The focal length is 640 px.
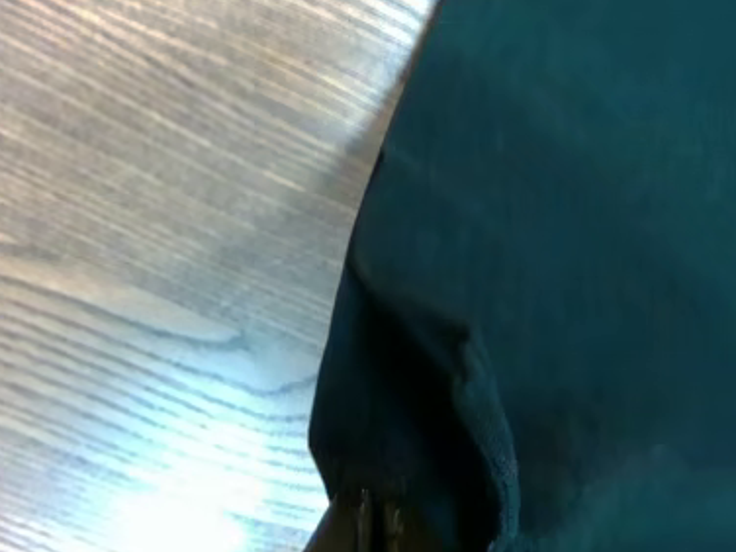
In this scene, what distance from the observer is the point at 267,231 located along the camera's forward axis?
25.4cm

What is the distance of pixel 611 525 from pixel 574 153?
15.4cm

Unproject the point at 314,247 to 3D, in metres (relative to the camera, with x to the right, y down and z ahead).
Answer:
(-0.021, -0.011, 0.255)

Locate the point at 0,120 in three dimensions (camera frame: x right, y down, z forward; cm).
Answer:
(-13.9, -5.9, 24.5)

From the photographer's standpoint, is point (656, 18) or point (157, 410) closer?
point (656, 18)

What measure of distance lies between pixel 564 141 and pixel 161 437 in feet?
0.671

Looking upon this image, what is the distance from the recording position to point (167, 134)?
0.806 feet

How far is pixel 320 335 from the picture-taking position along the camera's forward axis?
262mm

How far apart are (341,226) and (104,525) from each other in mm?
170

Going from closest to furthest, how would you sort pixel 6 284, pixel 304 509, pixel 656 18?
pixel 656 18, pixel 6 284, pixel 304 509

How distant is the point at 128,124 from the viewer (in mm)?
245

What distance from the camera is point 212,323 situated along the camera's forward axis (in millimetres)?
261

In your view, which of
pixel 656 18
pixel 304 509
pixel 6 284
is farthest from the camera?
pixel 304 509

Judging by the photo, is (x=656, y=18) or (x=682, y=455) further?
(x=682, y=455)

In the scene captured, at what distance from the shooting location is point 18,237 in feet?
0.832

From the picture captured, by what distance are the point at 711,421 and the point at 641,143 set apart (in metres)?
0.118

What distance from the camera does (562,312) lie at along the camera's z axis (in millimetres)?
253

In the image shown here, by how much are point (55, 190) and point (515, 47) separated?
0.184 m

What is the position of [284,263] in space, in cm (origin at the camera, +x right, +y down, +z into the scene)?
(-3.3, -0.5, 25.6)

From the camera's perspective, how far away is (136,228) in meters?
0.253

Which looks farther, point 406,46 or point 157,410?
point 157,410

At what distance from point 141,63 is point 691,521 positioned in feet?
0.944

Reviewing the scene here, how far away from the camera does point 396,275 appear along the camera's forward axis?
0.252m
